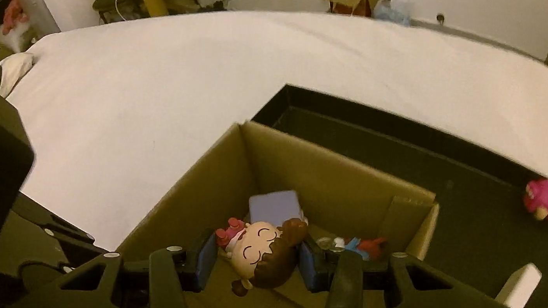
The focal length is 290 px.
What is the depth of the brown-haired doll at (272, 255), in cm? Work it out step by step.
Physical size ≈ 2.8 cm
Edge pixels: (230, 261), (296, 253)
Apparent size = √((296 - 230)² + (261 - 253)²) = 66 px
Distance from the camera = focal length · physical size / apparent size = 290 · 2.8 / 66 = 12.3 cm
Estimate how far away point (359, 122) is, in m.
0.310
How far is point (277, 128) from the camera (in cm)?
33.9
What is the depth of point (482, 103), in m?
0.291
